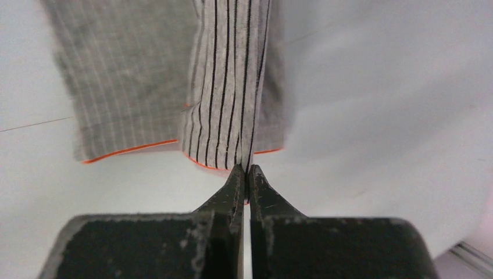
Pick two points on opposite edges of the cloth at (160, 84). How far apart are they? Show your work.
Actual size ≈ 15.7 cm
Opposite edges: (66, 84), (282, 84)
Size in the image = 282 − 66 = 216 px
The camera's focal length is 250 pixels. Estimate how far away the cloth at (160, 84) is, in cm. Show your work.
Distance = focal length × actual size ÷ size in the image = 250 × 15.7 ÷ 216 = 18.2 cm
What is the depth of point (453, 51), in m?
0.289
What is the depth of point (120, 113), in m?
0.175
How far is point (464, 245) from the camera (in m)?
0.520
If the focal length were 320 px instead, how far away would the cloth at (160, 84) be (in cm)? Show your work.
Distance = focal length × actual size ÷ size in the image = 320 × 15.7 ÷ 216 = 23.3 cm
